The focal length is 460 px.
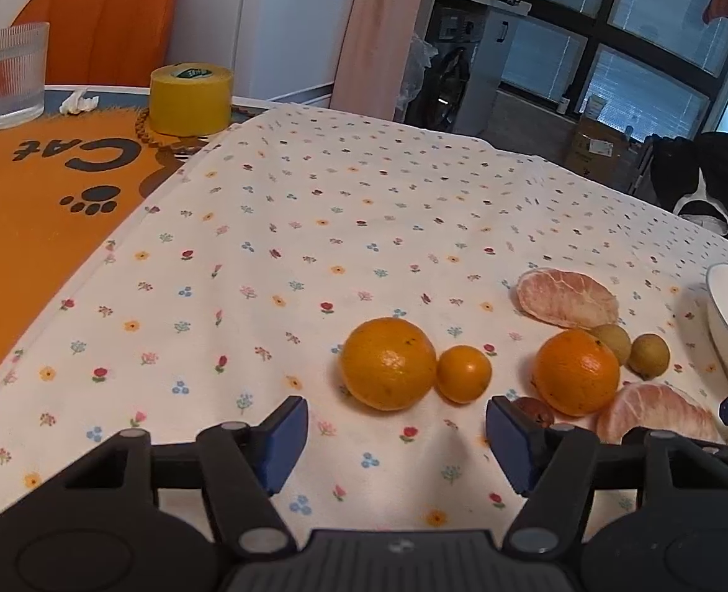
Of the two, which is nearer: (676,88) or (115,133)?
(115,133)

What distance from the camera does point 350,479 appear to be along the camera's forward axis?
0.162 meters

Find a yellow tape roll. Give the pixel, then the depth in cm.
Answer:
[190,100], 35.3 cm

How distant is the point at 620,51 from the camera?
209.0 cm

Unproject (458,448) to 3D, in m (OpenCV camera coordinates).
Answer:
(0.038, 0.063, 0.181)

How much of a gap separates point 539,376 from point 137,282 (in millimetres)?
203

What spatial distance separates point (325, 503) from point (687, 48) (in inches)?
114.86

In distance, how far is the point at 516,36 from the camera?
2383 mm

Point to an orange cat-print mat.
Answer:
[1, 186]

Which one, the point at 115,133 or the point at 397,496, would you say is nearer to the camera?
the point at 397,496

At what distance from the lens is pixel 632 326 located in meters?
0.277

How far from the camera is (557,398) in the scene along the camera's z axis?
19.9 cm

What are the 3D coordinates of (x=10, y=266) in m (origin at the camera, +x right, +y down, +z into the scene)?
(-0.207, -0.017, 0.211)

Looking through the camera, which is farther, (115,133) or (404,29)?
(404,29)

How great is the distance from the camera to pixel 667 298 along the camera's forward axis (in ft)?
1.018

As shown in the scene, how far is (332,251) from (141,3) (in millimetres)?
847

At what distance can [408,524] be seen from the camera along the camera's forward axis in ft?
0.499

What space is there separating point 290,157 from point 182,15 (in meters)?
0.734

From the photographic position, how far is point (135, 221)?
24.7 cm
